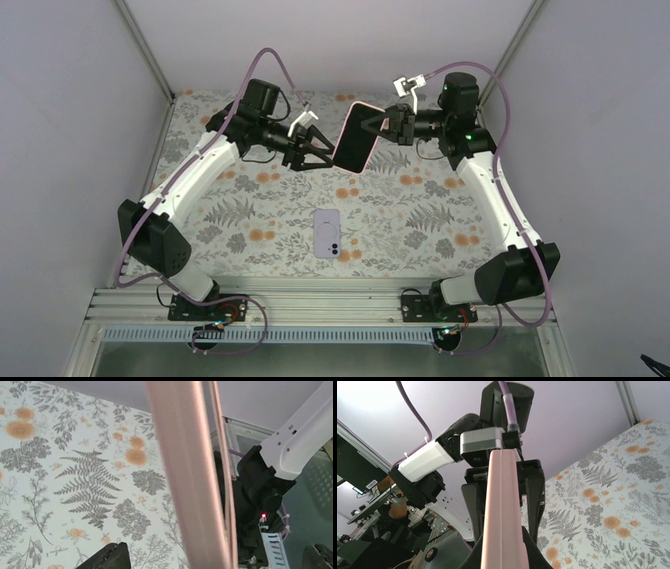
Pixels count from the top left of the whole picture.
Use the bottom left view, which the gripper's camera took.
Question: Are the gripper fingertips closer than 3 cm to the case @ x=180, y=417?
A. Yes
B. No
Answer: B

